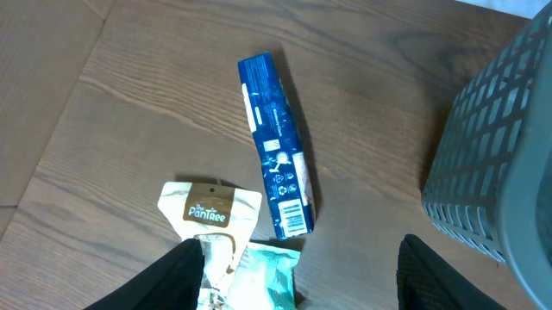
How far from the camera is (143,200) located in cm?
48.0

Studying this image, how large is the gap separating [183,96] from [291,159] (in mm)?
243

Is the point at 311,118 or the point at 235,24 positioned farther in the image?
the point at 235,24

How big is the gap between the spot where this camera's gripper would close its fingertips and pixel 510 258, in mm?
153

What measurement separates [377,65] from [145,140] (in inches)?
16.62

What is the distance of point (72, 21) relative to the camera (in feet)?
1.57

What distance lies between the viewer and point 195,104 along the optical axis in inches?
19.48

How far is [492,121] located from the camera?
243 mm

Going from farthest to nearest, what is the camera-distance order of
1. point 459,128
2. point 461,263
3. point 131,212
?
point 131,212 → point 461,263 → point 459,128

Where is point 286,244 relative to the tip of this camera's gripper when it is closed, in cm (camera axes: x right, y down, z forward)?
(1.5, 10.8, 34.8)

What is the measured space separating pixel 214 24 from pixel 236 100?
0.15 m

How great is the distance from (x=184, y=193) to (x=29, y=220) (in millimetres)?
313

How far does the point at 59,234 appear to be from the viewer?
488mm

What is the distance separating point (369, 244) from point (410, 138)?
18.0 cm

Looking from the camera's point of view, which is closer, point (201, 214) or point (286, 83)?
point (201, 214)

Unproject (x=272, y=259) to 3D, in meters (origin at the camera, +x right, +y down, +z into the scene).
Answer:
(-0.007, 0.151, 0.406)

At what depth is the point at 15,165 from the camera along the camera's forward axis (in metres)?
0.48

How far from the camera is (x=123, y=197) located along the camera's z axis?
484mm

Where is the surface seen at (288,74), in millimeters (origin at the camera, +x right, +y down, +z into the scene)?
(19, -140, 484)

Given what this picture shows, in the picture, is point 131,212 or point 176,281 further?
point 131,212

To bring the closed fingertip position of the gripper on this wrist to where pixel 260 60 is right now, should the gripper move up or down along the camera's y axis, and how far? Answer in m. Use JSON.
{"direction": "up", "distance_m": 0.173}

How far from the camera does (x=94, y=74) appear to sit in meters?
0.53

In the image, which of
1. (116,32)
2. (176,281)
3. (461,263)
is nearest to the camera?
(176,281)

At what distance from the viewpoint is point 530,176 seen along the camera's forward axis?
16.3cm

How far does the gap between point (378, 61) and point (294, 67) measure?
0.462 feet

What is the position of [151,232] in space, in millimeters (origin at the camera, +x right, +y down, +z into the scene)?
(-213, 129, 470)

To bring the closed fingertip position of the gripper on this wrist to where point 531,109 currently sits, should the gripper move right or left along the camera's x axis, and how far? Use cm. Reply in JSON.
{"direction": "right", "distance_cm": 15.8}
